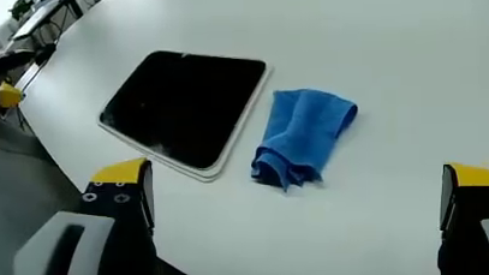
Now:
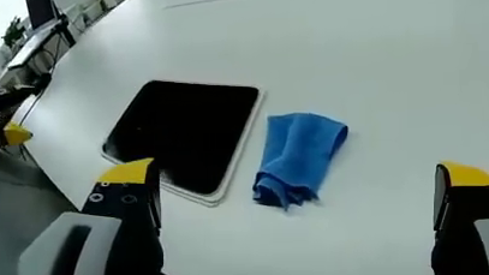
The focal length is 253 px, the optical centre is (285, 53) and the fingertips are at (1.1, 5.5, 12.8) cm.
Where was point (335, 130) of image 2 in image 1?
[344, 109]
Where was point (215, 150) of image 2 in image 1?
[215, 123]
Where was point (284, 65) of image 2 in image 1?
[293, 41]
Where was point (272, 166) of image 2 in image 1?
[274, 141]
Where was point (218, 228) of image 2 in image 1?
[212, 207]
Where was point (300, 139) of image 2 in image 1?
[306, 116]
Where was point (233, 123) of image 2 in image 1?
[237, 96]
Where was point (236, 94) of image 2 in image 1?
[241, 67]
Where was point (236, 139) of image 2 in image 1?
[238, 113]
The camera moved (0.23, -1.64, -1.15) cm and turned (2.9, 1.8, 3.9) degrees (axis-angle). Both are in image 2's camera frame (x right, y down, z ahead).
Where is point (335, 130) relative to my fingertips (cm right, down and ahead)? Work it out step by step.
In image 1: (344, 109)
Lens distortion: too large to triangulate
Depth by eye ~ 24.7 cm
Right of the camera ~ 5.2 cm
Down from the camera ~ 7.9 cm
From the fingertips = (right, down, depth) - fingertips = (5.2, 7.9, 24.7) - (1.1, 5.5, 12.8) = (4.1, 2.4, 11.9) cm
Between the fingers? no
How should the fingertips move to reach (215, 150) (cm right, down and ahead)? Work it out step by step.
In image 1: (215, 123)
Lens distortion: too large to triangulate
Depth by eye ~ 26.9 cm
Right of the camera ~ -8.0 cm
Down from the camera ~ 11.2 cm
From the fingertips = (right, down, depth) - fingertips = (-8.0, 11.2, 26.9) - (1.1, 5.5, 12.8) = (-9.1, 5.7, 14.1) cm
Between the fingers? no
